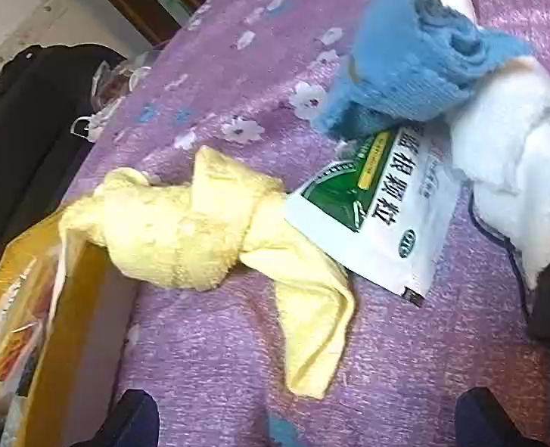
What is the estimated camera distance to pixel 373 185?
0.150 meters

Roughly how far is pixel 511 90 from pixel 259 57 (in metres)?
0.245

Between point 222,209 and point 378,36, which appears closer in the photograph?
point 378,36

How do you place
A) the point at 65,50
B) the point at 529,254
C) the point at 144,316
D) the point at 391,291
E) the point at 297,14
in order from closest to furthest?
the point at 529,254 → the point at 391,291 → the point at 144,316 → the point at 297,14 → the point at 65,50

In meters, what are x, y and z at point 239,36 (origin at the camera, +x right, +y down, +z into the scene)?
(-0.033, -0.165, 0.394)

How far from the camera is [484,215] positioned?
131 millimetres

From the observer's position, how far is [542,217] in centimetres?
10.5

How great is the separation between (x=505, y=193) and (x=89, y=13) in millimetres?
1595

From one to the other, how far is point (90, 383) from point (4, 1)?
1.443 m

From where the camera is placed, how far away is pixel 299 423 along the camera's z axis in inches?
5.44

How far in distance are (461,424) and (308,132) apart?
0.159 m

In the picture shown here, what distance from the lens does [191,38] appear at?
1.620ft

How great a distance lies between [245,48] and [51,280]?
9.57 inches

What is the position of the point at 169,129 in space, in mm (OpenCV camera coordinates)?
(-83, -75, 361)

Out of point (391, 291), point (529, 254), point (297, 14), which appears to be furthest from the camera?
point (297, 14)

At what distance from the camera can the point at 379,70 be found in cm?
13.0

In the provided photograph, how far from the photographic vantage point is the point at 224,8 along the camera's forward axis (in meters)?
0.496

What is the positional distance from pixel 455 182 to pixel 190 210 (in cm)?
10.1

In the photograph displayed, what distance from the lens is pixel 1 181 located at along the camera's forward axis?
37.84 inches

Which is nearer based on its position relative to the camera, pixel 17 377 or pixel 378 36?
pixel 378 36

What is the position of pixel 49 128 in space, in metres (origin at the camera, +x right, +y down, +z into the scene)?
(-0.551, -0.243, 1.048)

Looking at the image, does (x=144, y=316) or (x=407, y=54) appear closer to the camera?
(x=407, y=54)

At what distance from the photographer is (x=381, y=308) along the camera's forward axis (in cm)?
14.7
